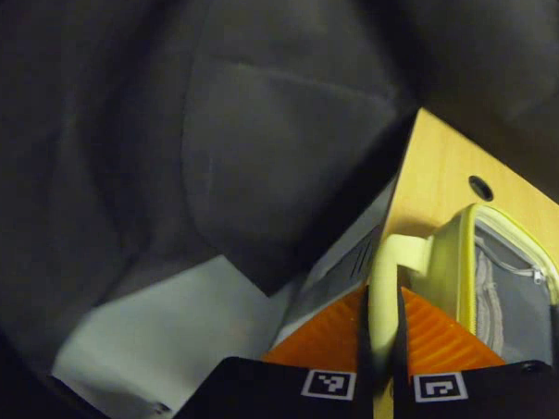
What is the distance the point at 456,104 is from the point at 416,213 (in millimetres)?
271

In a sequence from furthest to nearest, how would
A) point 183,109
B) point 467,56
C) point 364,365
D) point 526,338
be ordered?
point 183,109
point 467,56
point 526,338
point 364,365

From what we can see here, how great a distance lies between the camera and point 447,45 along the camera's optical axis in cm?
31.3

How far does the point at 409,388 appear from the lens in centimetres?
6.3

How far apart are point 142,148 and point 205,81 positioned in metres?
0.17

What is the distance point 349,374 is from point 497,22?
0.46 m

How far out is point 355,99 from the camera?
1.475ft

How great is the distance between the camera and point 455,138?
444 mm

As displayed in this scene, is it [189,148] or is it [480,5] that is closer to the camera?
[480,5]

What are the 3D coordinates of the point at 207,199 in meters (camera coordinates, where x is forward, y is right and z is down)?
(0.590, -0.147, -0.019)

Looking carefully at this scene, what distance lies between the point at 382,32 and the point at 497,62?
185 mm

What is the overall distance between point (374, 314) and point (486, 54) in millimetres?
433

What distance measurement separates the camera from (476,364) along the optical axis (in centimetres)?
6.8

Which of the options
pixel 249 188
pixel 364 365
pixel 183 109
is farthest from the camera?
pixel 249 188

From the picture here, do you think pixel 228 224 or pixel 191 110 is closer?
pixel 191 110

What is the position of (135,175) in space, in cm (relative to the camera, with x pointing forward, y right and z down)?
(49.1, -26.7, -5.6)

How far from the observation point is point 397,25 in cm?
32.2

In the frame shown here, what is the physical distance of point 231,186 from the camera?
0.57m

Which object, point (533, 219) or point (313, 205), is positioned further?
point (313, 205)

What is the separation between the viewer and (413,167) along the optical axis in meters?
0.35

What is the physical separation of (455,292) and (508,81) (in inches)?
16.00

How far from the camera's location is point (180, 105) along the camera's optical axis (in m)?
0.42

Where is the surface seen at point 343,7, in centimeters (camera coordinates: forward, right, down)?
(32.1, 6.4, -31.9)
